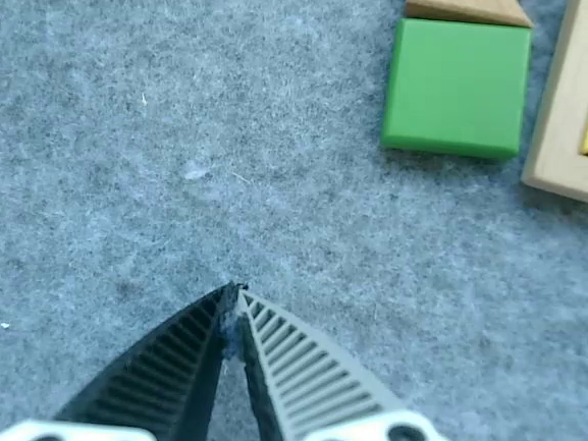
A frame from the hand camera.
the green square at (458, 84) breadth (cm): 3.4
